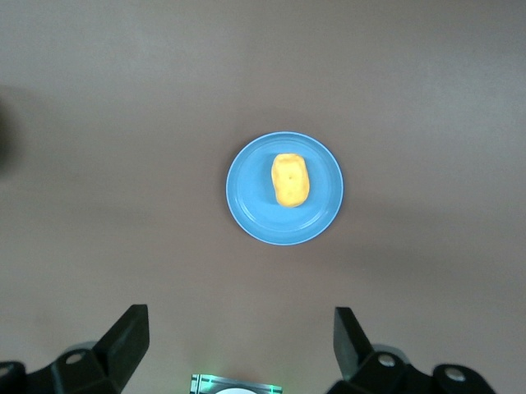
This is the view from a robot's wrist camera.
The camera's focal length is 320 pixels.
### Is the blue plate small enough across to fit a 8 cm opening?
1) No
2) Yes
1

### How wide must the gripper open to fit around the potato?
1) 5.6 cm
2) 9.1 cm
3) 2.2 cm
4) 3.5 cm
1

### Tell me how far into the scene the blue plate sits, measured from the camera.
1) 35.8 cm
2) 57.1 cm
2

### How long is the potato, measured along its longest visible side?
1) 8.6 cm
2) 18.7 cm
1

